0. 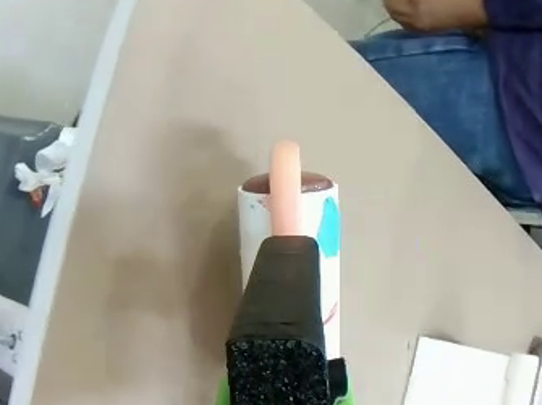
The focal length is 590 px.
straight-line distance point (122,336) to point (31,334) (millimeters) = 40
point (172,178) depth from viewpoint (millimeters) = 255
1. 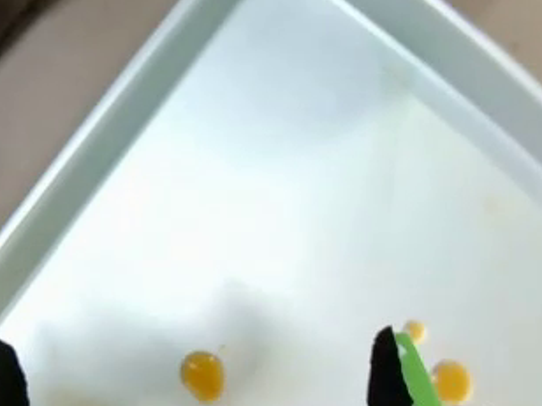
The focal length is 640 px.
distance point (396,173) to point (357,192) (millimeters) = 20
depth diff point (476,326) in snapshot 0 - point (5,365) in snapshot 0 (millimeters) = 220
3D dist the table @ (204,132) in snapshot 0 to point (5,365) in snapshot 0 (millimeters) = 236
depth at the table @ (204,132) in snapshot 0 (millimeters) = 269
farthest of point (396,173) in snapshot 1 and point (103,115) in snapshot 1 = point (396,173) in snapshot 1
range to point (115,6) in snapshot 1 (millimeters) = 250
